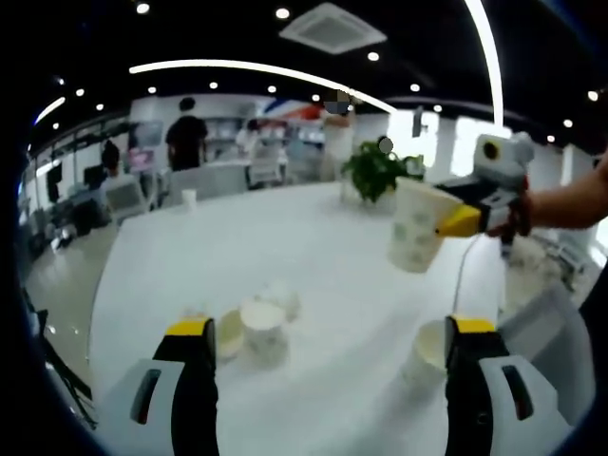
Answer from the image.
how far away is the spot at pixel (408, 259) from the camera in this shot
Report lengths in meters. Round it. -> 0.2 m
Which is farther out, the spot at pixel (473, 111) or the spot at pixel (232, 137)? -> the spot at pixel (232, 137)
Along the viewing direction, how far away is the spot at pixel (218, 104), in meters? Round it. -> 4.5 m
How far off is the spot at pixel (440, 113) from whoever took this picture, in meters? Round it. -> 4.4 m
